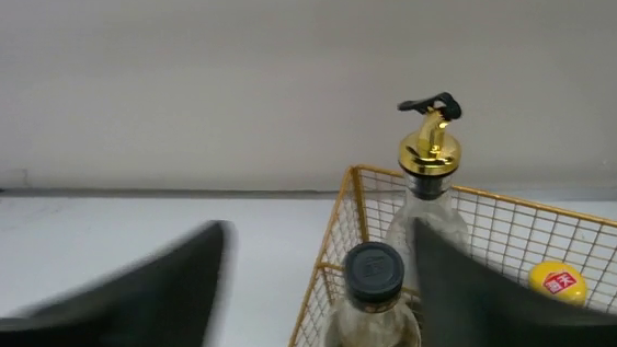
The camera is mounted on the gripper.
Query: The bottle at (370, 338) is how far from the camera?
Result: About 9.5 inches
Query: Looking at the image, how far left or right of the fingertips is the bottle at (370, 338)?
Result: 1.0 inches right
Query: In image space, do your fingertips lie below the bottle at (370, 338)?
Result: No
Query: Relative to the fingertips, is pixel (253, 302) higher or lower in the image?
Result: Lower
